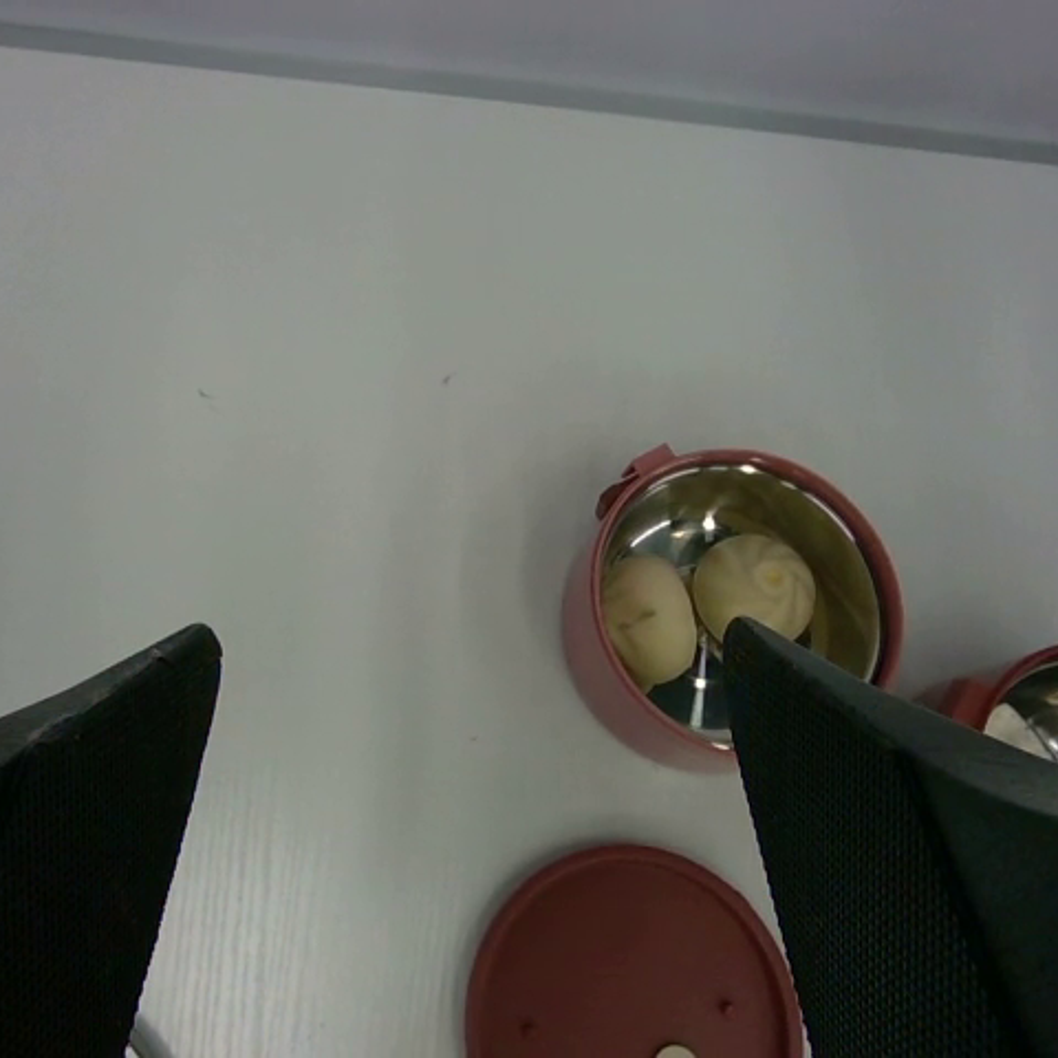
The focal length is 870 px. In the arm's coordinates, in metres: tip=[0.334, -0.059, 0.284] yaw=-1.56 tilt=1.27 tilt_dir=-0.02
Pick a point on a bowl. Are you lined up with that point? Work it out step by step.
Bowl: pixel (675, 505)
Spot straight below the gripper: (409, 791)
Error right in the picture ≈ 0.122 m
Error up in the picture ≈ 0.130 m
Picture right, in the arm's axes = (cos(yaw), sin(yaw)) = (cos(-1.56), sin(-1.56)) = (0.011, -1.000)
Picture up, in the arm's axes = (-sin(yaw), cos(yaw)) = (1.000, 0.011)
Move = error right × picture right + error up × picture up = 0.122 × (0.011, -1.000) + 0.130 × (1.000, 0.011) = (0.131, -0.121) m
New position = tip + move = (0.334, -0.059) + (0.131, -0.121) = (0.465, -0.180) m
Distance to move = √(0.131² + (-0.121)²) = 0.178 m
Lined up (within 0.02 m)? 0.178 ≥ 0.02, so no
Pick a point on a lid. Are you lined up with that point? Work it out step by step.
Lid: pixel (622, 948)
Spot straight below the gripper: (409, 791)
Error right in the picture ≈ 0.095 m
Error up in the picture ≈ -0.067 m
Picture right, in the arm's axes = (cos(yaw), sin(yaw)) = (cos(-1.56), sin(-1.56)) = (0.011, -1.000)
Picture up, in the arm's axes = (-sin(yaw), cos(yaw)) = (1.000, 0.011)
Move = error right × picture right + error up × picture up = 0.095 × (0.011, -1.000) + (-0.067) × (1.000, 0.011) = (-0.066, -0.096) m
New position = tip + move = (0.334, -0.059) + (-0.066, -0.096) = (0.268, -0.155) m
Distance to move = √((-0.066)² + (-0.096)²) = 0.116 m
Lined up (within 0.02 m)? 0.116 ≥ 0.02, so no
